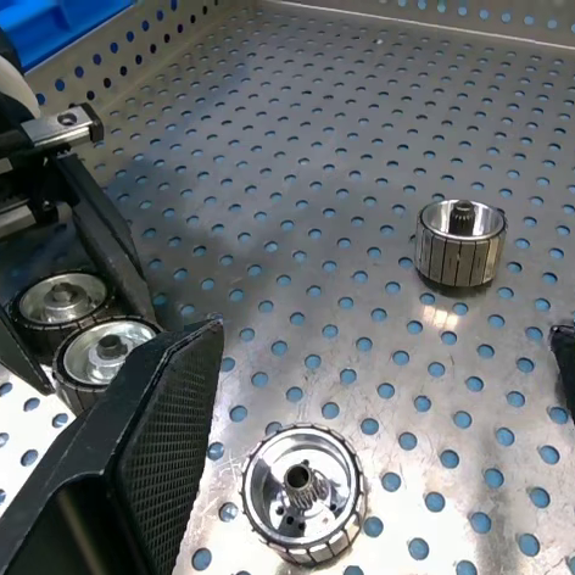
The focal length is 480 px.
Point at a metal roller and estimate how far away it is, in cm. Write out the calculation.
Position in the image: (459, 234)
Endpoints: (454, 285), (464, 200)
Size in pixels = sqrt((464 - 454)**2 + (285 - 200)**2) = 86 px
Real size ~ 3.6 cm
Depth = focal length * real size / size in pixels = 480 * 3.6 / 86 = 20.1 cm
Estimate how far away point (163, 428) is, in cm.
7.0
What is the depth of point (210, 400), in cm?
9.0
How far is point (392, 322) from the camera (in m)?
0.202
